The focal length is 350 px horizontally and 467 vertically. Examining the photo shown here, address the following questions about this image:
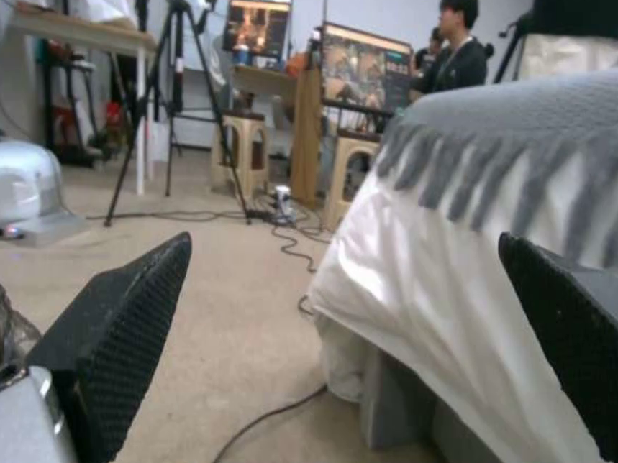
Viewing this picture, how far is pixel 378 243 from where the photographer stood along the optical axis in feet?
1.931

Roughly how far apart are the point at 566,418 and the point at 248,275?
1.171 meters

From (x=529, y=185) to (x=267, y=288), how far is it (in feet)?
3.386

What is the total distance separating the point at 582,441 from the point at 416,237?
265 mm

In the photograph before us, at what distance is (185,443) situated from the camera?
0.637m

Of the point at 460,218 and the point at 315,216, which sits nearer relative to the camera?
the point at 460,218

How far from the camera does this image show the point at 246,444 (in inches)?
25.78

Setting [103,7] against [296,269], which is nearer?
[296,269]

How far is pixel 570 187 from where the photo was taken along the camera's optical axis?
1.029 feet

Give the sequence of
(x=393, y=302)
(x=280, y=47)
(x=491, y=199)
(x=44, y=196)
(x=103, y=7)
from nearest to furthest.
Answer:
(x=491, y=199), (x=393, y=302), (x=44, y=196), (x=103, y=7), (x=280, y=47)

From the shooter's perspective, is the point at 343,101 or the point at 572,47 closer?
the point at 572,47

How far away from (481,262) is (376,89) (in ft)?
6.113

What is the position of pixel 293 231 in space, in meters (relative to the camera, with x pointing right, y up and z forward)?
(-0.085, -0.003, 1.990)

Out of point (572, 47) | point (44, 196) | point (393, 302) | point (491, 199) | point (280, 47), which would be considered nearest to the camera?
point (491, 199)

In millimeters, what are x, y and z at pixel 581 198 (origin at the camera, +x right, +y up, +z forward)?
(239, 22, 301)

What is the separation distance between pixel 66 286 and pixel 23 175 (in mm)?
544

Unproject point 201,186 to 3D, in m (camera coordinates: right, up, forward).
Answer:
(-0.817, 0.255, 2.680)

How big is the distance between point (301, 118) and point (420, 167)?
2048mm

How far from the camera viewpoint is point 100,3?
1.971 metres

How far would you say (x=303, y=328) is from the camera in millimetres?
1068

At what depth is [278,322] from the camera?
108.4 cm

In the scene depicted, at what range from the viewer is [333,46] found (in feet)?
6.671

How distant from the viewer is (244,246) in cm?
166.1
